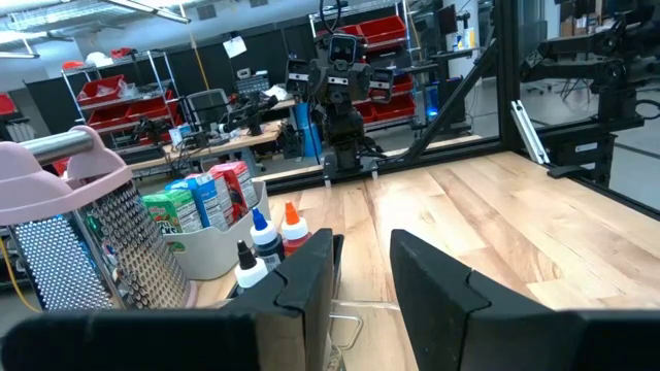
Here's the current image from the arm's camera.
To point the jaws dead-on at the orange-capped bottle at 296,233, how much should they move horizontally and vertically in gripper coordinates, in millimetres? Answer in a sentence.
To center the orange-capped bottle at 296,233 on the tool axis, the gripper moves 50 mm to the left and 113 mm down.
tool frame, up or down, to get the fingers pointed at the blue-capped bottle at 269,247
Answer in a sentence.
For pointing at the blue-capped bottle at 269,247, the required vertical shift in the tool frame is down.
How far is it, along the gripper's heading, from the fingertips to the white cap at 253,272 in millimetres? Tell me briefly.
155 mm forward.
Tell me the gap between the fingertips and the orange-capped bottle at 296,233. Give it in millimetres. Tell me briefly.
258 mm in a straight line.
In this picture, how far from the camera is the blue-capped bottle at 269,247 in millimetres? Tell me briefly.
371 mm or so.
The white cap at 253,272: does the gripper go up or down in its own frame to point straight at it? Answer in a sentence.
In the end effector's frame, pointing straight at the white cap at 253,272 requires the gripper to move down.
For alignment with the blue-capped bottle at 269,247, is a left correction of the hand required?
Yes
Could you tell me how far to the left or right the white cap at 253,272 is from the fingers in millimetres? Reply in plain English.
Roughly 81 mm to the left for the white cap at 253,272.
